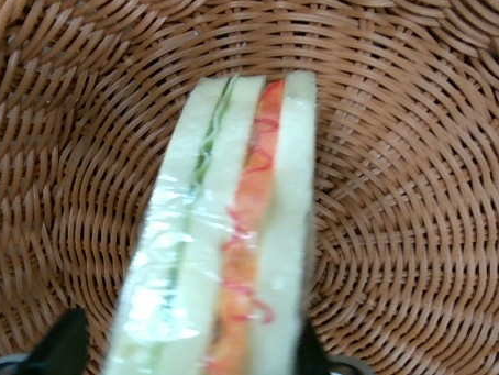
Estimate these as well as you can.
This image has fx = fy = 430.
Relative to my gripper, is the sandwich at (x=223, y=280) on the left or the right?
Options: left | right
right
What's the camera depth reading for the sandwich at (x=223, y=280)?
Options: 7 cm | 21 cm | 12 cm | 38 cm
12 cm
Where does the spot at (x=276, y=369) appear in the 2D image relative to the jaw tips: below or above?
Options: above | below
below
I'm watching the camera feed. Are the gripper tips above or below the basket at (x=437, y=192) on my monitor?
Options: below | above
below
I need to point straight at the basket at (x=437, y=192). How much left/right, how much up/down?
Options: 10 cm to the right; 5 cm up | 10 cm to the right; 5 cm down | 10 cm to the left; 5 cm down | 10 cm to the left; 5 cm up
10 cm to the right; 5 cm up
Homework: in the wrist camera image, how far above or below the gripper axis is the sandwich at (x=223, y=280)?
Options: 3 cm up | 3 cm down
3 cm up
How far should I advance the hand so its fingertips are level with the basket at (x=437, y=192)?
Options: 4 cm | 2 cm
2 cm
